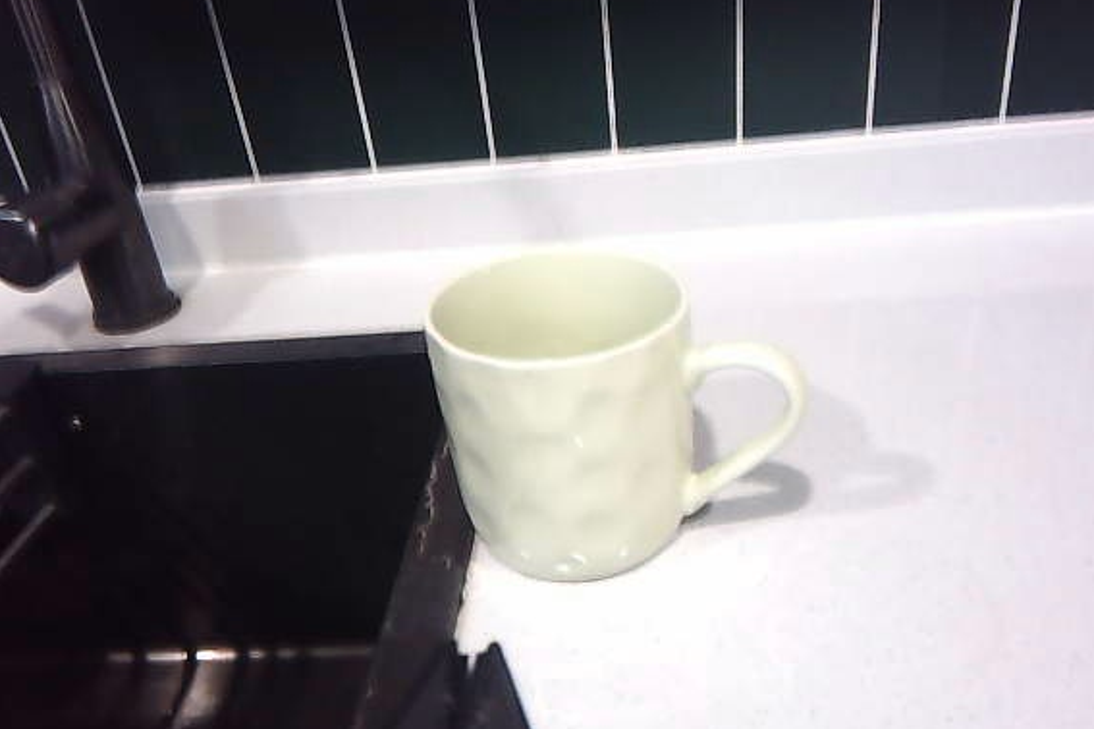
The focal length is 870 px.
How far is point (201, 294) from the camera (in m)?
0.553
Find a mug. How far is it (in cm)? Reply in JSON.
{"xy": [566, 367], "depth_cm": 25.7}
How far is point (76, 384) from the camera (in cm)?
46.5
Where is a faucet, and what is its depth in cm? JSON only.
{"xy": [82, 218], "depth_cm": 47.1}
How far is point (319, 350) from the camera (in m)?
0.462
